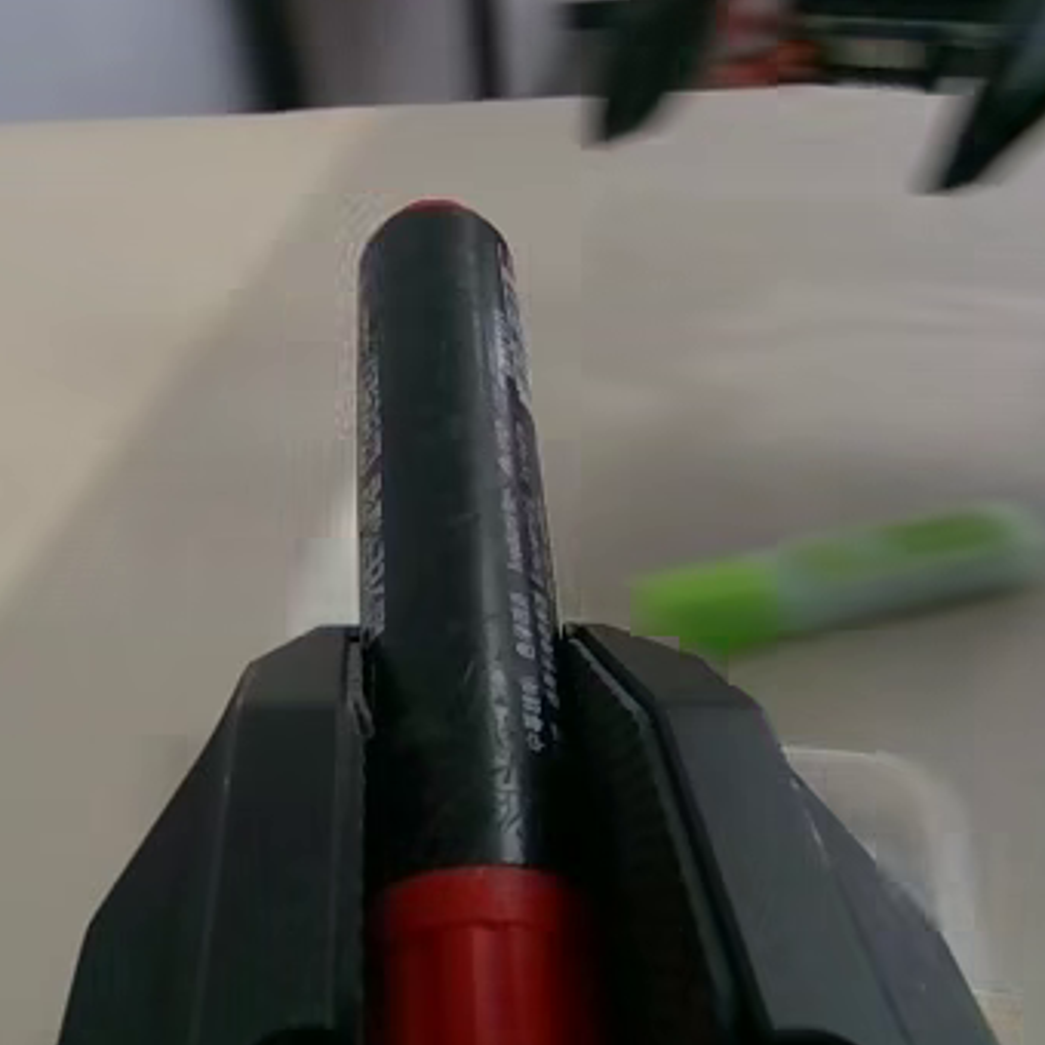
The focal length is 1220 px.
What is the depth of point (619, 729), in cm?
7.7
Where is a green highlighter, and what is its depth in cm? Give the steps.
Position in the image: (837, 579)
Edges: (834, 533), (855, 623)
Size in the image = √((855 - 834)² + (623 - 533)²) = 92 px
Physical size ≈ 2.5 cm
Depth = focal length · physical size / size in the image = 1220 · 2.5 / 92 = 33.2 cm
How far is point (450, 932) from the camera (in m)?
0.073
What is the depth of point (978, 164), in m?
0.228
